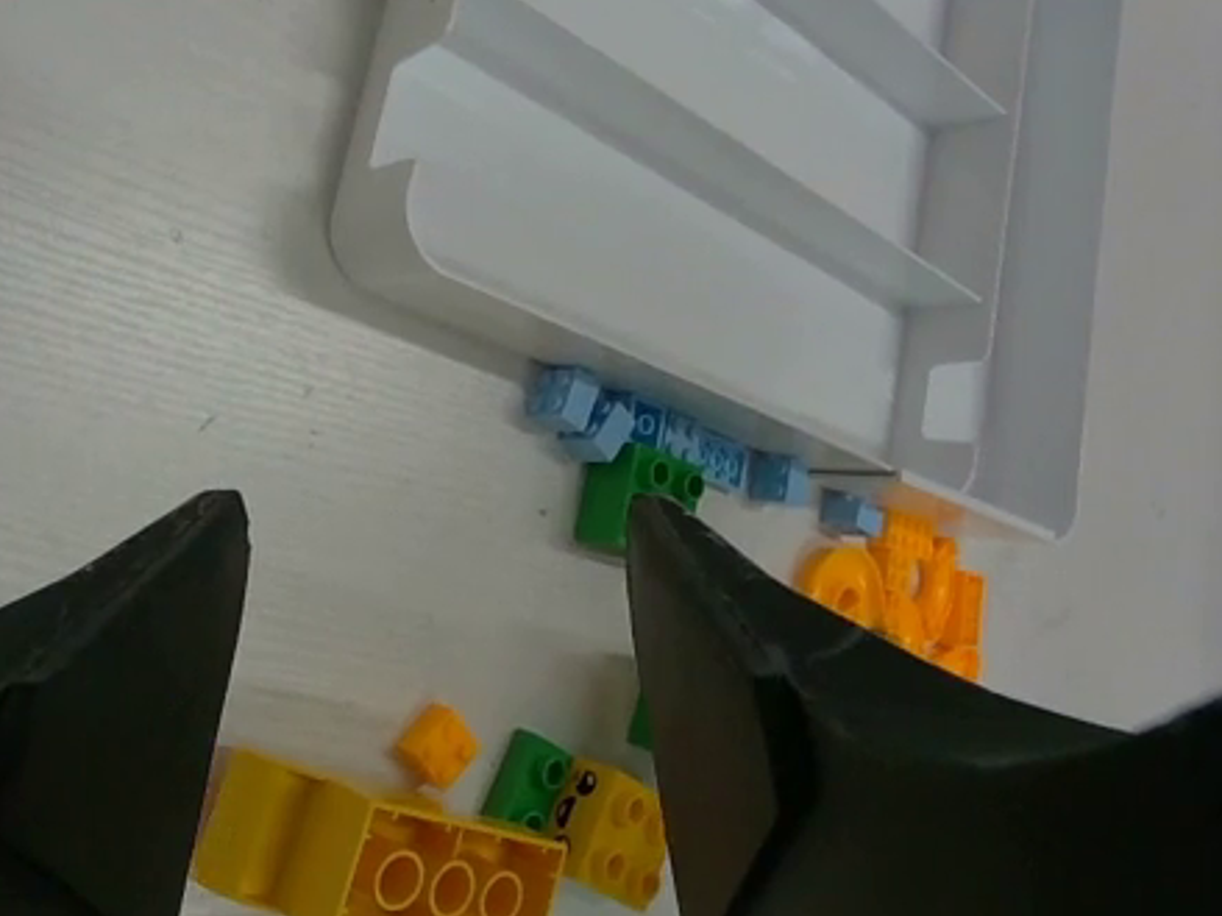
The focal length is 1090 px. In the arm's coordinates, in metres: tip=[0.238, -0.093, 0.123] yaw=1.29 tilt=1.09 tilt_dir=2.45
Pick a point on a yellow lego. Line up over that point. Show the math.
Yellow lego: at (608, 814)
Spot straight below the gripper: (135, 496)
Error right in the picture ~ 0.125 m
Error up in the picture ~ -0.091 m
Picture right, in the arm's axes = (cos(yaw), sin(yaw)) = (cos(1.29), sin(1.29)) = (0.277, 0.961)
Picture up, in the arm's axes = (-sin(yaw), cos(yaw)) = (-0.961, 0.277)
Move = error right * picture right + error up * picture up = 0.125 * (0.277, 0.961) + (-0.091) * (-0.961, 0.277) = (0.122, 0.095) m
Goal = tip + move = (0.238, -0.093) + (0.122, 0.095) = (0.360, 0.002) m
Length of the move = sqrt(0.122**2 + 0.095**2) = 0.155 m
Lined up before the move (within 0.02 m)? 0.155 >= 0.02, so no
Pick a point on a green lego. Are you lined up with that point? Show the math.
Green lego: at (638, 471)
Spot straight below the gripper: (135, 496)
Error right in the picture ~ 0.145 m
Error up in the picture ~ 0.004 m
Picture right, in the arm's axes = (cos(yaw), sin(yaw)) = (cos(1.29), sin(1.29)) = (0.277, 0.961)
Picture up, in the arm's axes = (-sin(yaw), cos(yaw)) = (-0.961, 0.277)
Move = error right * picture right + error up * picture up = 0.145 * (0.277, 0.961) + 0.004 * (-0.961, 0.277) = (0.036, 0.140) m
Goal = tip + move = (0.238, -0.093) + (0.036, 0.140) = (0.274, 0.047) m
Length of the move = sqrt(0.036**2 + 0.140**2) = 0.145 m
Lined up (within 0.02 m)? 0.145 >= 0.02, so no
